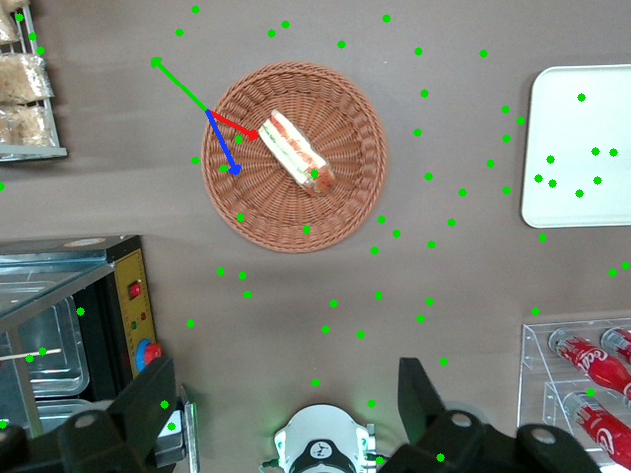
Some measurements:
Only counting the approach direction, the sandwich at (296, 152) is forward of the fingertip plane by 409 millimeters.
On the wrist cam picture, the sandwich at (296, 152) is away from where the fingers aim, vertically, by 114 millimeters up.
